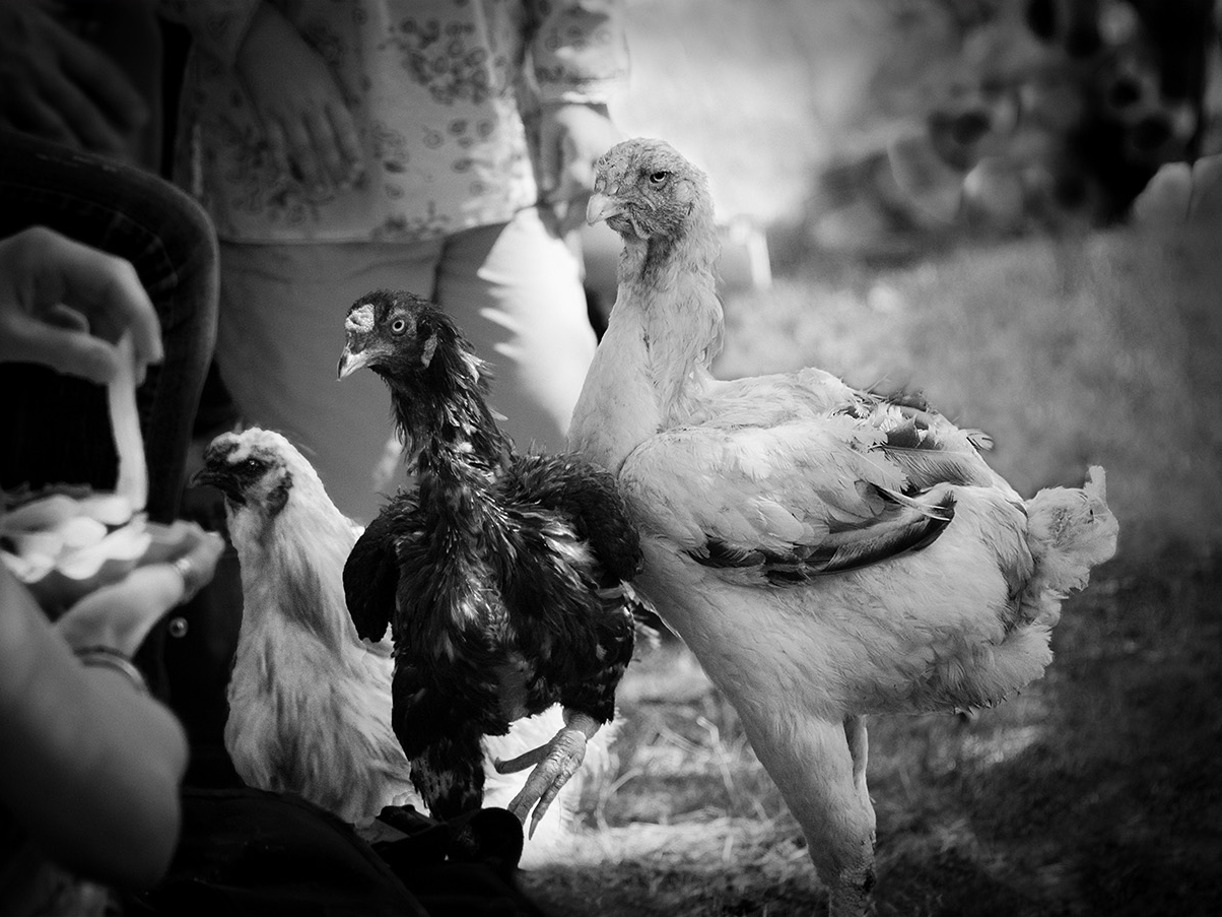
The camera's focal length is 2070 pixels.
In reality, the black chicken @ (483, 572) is 0.17 m wide.
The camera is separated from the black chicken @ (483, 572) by 1.18 m.
